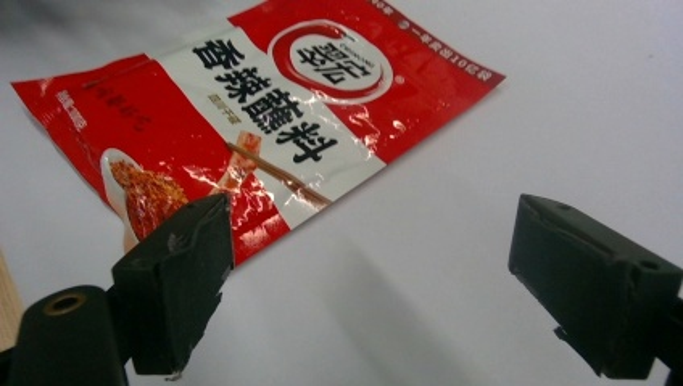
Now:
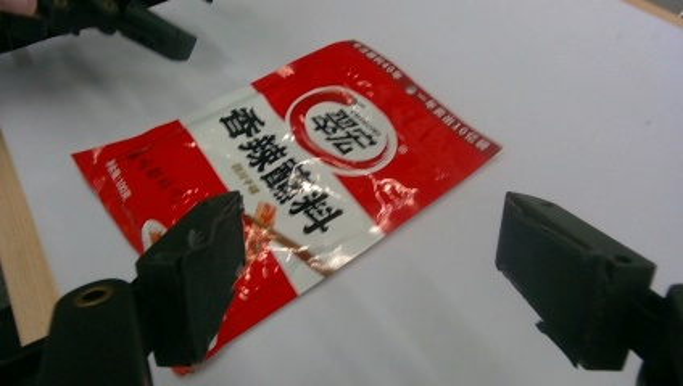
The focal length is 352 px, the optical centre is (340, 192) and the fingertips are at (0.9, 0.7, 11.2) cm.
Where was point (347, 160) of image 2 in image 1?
[338, 89]
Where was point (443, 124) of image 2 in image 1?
[441, 57]
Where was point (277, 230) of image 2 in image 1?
[263, 159]
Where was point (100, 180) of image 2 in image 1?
[49, 111]
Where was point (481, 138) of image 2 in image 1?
[482, 69]
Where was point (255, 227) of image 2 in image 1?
[237, 156]
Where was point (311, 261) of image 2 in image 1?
[303, 191]
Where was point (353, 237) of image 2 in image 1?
[350, 167]
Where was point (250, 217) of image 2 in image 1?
[231, 145]
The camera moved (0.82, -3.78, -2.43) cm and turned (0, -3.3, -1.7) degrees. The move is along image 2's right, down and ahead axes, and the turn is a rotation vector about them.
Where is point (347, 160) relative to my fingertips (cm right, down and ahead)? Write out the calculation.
Same point in image 1: (338, 89)
Lens distortion: small
With the camera's turn undone = (338, 89) rotated by (0, 3.3, 1.7) degrees = (361, 89)
Disparity in y = 89 − 160 = -71 px
Pixels from centre = 89 − 192 = -103 px
Depth = (focal length × move down − pixels from centre × move ahead) ÷ disparity = (352 × (-3.78) − (-103) × (-2.43)) ÷ (-71) = (-1330.56 − 250.29) ÷ (-71) = -1580.85 ÷ (-71) = 22.3 cm
Right of the camera = (x − centre x) × depth ÷ focal length = (347 − 340) × 22.3 ÷ 352 = 0.4 cm
Down from the camera = (y − centre y) × depth ÷ focal length = (160 − 192) × 22.3 ÷ 352 = -2.0 cm
From the fingertips = (right, down, depth) − fingertips = (0.4, -2.0, 22.3) − (0.9, 0.7, 11.2) = (-0.5, -2.7, 11.1) cm
Would the fingertips close on that exact spot? no
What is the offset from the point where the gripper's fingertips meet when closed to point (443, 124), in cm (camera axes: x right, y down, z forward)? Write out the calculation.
Same point in image 1: (441, 57)
Lens distortion: small
With the camera's turn undone = (441, 57) rotated by (0, 3.3, 1.7) degrees = (467, 58)
Disparity in y = 58 − 124 = -66 px
Pixels from centre = 58 − 192 = -134 px
Depth = (focal length × move down − pixels from centre × move ahead) ÷ disparity = (352 × (-3.78) − (-134) × (-2.43)) ÷ (-66) = (-1330.56 − 325.62) ÷ (-66) = -1656.18 ÷ (-66) = 25.1 cm
Right of the camera = (x − centre x) × depth ÷ focal length = (443 − 340) × 25.1 ÷ 352 = 7.3 cm
Down from the camera = (y − centre y) × depth ÷ focal length = (124 − 192) × 25.1 ÷ 352 = -4.8 cm
From the fingertips = (right, down, depth) − fingertips = (7.3, -4.8, 25.1) − (0.9, 0.7, 11.2) = (6.4, -5.5, 13.9) cm
Would the fingertips close on that exact spot? no
